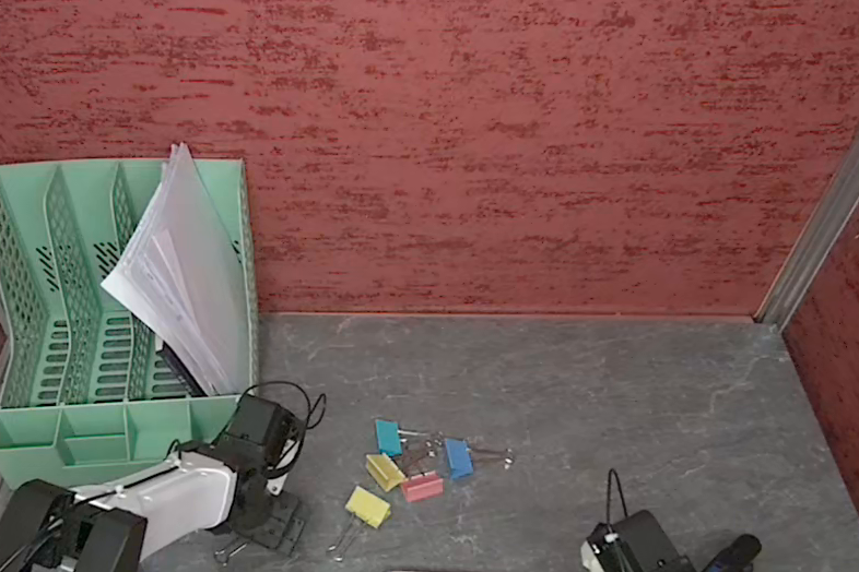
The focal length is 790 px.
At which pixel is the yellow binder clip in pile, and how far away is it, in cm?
(380, 468), 103.4 cm
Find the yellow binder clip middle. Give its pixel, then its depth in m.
(365, 507), 1.005 m
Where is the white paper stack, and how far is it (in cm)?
(185, 274), 96.1 cm
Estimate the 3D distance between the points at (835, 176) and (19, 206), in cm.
109.8
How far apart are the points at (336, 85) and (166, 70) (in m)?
0.204
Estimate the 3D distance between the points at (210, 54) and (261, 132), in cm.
11.7
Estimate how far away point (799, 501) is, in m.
1.032
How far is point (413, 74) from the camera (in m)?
0.951
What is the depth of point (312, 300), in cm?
125.1
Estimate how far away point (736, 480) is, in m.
1.051
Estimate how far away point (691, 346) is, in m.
1.208
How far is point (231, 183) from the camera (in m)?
1.062
